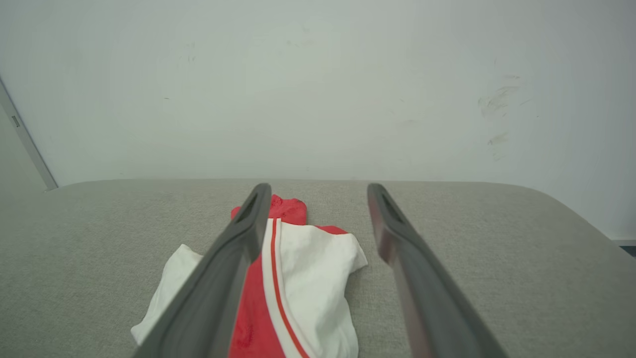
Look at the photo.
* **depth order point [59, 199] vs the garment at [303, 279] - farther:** Point [59, 199].
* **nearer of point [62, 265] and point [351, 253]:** Point [351, 253].
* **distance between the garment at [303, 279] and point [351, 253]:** 5.5 cm.
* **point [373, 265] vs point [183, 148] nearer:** Point [373, 265].
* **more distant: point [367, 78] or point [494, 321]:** Point [367, 78].
